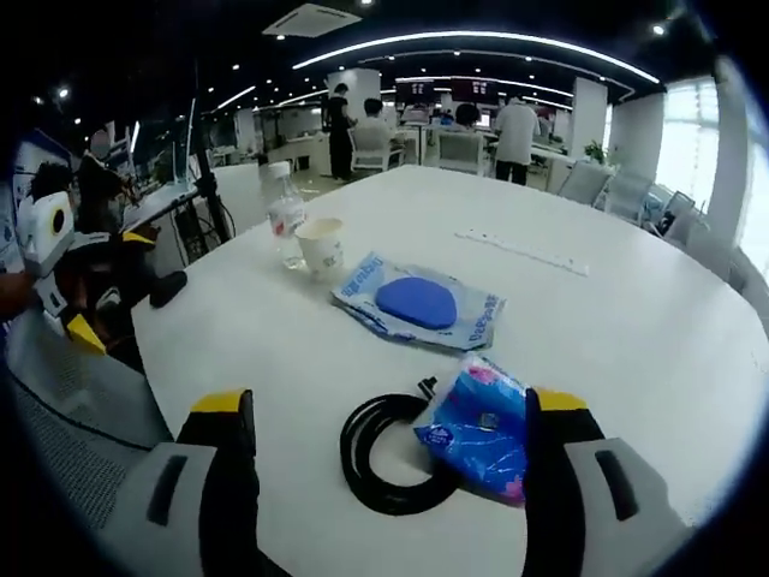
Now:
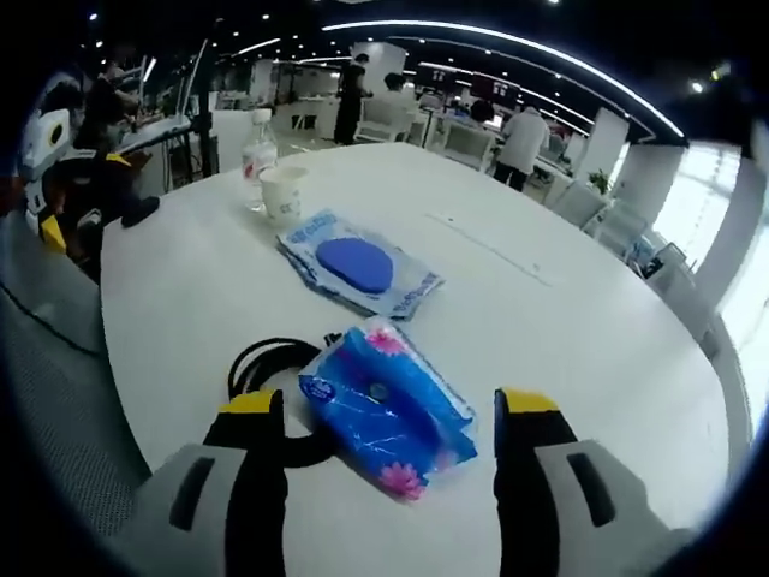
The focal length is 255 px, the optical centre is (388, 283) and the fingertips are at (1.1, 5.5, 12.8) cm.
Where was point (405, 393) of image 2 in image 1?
[509, 413]
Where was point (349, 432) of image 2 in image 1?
[472, 464]
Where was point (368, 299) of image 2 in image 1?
[441, 336]
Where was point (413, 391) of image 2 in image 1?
[514, 409]
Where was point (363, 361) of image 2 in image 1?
[473, 398]
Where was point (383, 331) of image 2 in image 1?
[473, 364]
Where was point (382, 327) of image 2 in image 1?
[472, 361]
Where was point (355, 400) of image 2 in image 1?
[472, 435]
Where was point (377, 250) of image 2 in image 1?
[434, 285]
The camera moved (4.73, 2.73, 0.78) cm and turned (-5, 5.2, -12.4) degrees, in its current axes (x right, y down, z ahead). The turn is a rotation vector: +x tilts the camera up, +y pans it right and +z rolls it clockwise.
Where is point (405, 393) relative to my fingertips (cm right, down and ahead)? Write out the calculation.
In image 1: (509, 413)
Lens distortion: too large to triangulate
Estimated depth ≈ 17.1 cm
Right of the camera ≈ 1.2 cm
Down from the camera ≈ 7.9 cm
From the fingertips = (right, down, depth) - fingertips = (1.2, 7.9, 17.1) - (1.1, 5.5, 12.8) = (0.1, 2.4, 4.3) cm
Between the fingers? no
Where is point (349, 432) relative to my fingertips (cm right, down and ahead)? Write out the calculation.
In image 1: (472, 464)
Lens distortion: too large to triangulate
Estimated depth ≈ 15.6 cm
Right of the camera ≈ -2.8 cm
Down from the camera ≈ 10.5 cm
From the fingertips = (right, down, depth) - fingertips = (-2.8, 10.5, 15.6) - (1.1, 5.5, 12.8) = (-3.9, 5.0, 2.8) cm
Between the fingers? no
